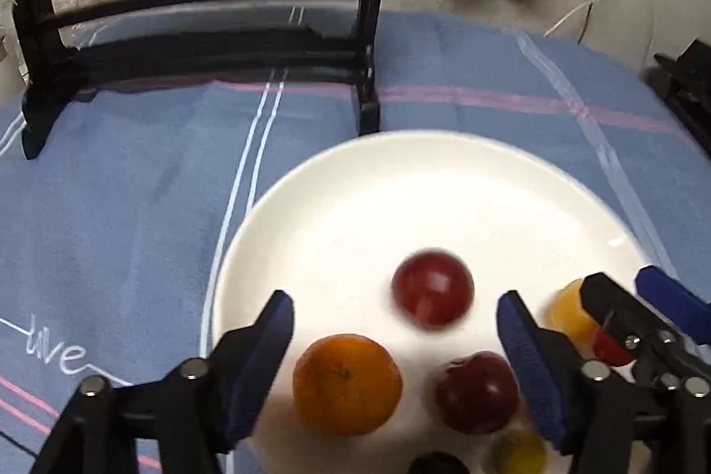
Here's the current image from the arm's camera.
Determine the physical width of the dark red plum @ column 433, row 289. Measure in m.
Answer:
0.040
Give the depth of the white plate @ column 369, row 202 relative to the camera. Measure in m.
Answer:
0.235
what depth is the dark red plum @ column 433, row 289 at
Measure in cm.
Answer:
17.0
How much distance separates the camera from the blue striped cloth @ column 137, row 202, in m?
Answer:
0.213
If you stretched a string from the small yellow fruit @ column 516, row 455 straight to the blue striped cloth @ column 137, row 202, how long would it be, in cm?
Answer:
26.6
